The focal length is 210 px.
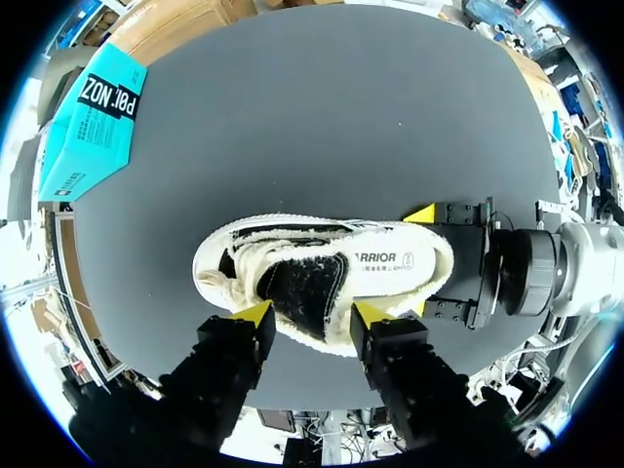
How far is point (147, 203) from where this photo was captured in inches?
9.18

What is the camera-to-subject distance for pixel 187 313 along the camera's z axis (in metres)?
0.24

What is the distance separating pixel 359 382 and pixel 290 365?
0.338 feet

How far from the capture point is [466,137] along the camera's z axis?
197 mm

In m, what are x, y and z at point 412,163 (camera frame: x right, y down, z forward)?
(0.112, -0.075, 0.206)

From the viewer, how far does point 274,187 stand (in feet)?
0.72

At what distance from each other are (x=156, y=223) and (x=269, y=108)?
22.2cm

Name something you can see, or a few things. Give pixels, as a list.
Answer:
- black tongue (303,287)

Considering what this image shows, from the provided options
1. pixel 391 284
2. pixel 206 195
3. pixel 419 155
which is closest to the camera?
pixel 391 284

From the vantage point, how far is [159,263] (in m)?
0.24

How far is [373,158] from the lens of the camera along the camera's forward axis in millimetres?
209

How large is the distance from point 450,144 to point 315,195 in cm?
18.4

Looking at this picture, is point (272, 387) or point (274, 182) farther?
point (272, 387)

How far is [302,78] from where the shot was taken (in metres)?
0.21

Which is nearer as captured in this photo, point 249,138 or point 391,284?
point 391,284

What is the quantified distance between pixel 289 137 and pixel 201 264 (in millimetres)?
167

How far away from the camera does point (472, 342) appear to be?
0.700ft

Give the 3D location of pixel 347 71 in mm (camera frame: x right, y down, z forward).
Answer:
(43, -200, 203)
